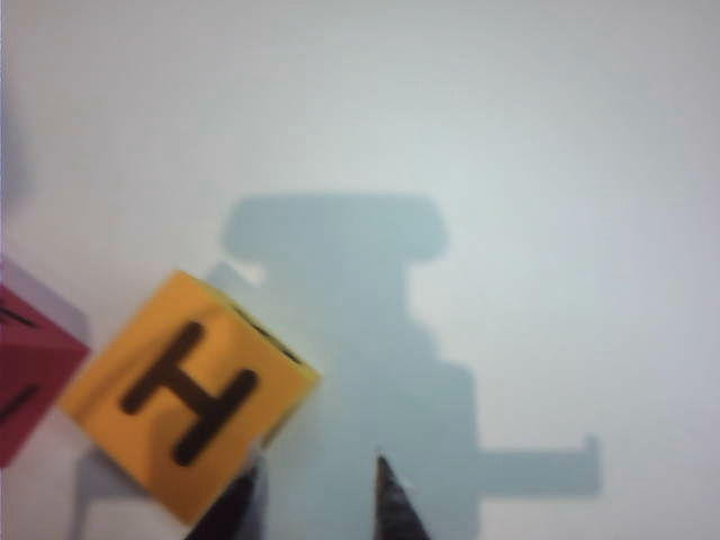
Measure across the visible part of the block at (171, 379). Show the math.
Physical size ≈ 4.9 cm
Endpoints: (119, 334), (250, 447)
Apparent size = √((250 - 119)² + (447 - 334)²) = 173 px
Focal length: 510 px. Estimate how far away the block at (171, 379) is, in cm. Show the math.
Depth = focal length × physical size / apparent size = 510 × 4.9 / 173 = 14.4 cm
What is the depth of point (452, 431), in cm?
18.7
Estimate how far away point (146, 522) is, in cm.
18.2
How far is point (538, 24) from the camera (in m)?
0.216
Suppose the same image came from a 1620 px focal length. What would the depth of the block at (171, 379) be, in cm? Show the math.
Depth = focal length × physical size / apparent size = 1620 × 4.9 / 173 = 45.9 cm
